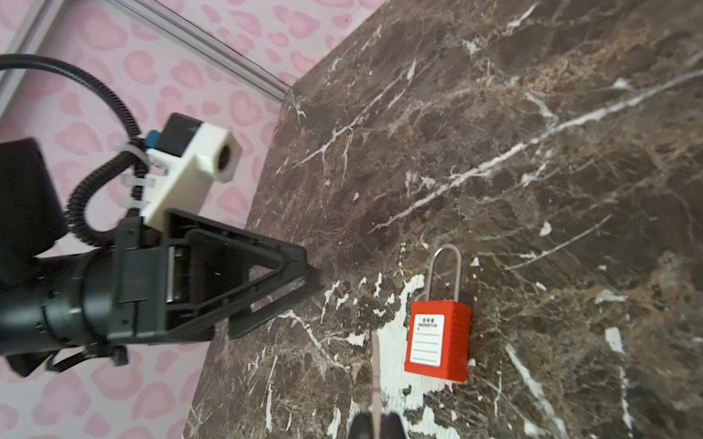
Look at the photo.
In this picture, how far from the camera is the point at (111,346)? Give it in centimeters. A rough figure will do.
24cm
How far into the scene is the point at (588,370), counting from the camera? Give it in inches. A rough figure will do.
7in
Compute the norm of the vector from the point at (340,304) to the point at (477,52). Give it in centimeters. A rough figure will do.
26cm
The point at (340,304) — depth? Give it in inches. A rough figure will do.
15in
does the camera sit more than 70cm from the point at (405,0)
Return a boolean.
False
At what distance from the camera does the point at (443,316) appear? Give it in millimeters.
239mm
